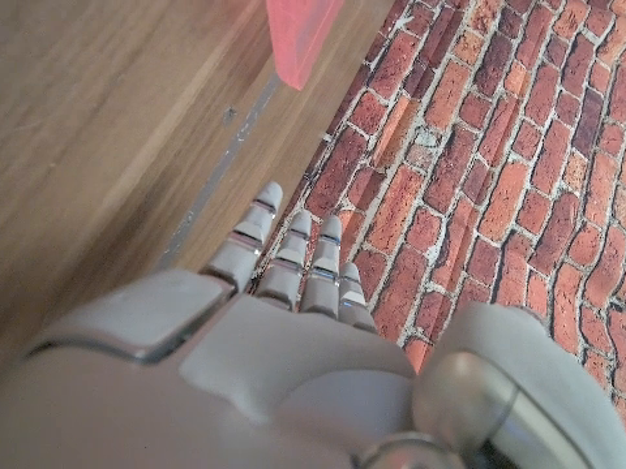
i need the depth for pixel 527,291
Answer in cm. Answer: 52.3
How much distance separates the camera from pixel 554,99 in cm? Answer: 62.8
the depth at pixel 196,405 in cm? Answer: 5.4
